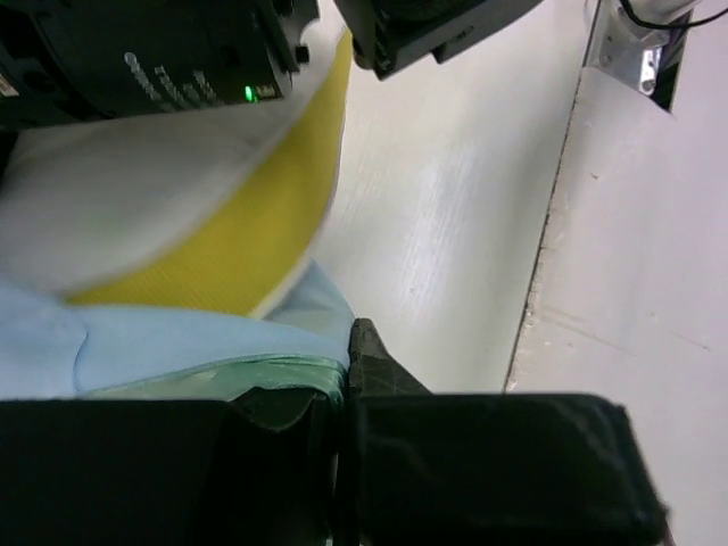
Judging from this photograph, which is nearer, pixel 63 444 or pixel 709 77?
pixel 63 444

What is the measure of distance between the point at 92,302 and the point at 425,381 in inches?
11.59

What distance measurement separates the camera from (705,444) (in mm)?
472

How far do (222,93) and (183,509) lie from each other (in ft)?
0.360

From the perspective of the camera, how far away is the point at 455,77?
42.2 centimetres

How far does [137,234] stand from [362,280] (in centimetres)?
24.7

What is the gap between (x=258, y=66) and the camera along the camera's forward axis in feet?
0.357

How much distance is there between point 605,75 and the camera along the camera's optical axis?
0.479 meters

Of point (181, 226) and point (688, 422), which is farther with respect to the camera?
point (688, 422)

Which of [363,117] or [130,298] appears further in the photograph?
[363,117]

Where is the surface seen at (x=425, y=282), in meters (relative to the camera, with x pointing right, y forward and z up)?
(0.052, 0.393, -0.003)

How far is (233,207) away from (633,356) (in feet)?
1.487

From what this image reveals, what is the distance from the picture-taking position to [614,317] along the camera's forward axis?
1.482 ft

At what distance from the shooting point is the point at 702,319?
0.489 meters

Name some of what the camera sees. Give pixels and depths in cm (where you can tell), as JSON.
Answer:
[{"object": "pillowcase", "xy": [171, 341]}, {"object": "pillow", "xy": [148, 182], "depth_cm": 14.4}]

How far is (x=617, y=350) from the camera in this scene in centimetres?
44.9

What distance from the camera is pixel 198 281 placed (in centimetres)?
14.4

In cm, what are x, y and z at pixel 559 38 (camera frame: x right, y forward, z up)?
(20.4, 46.6, 25.6)
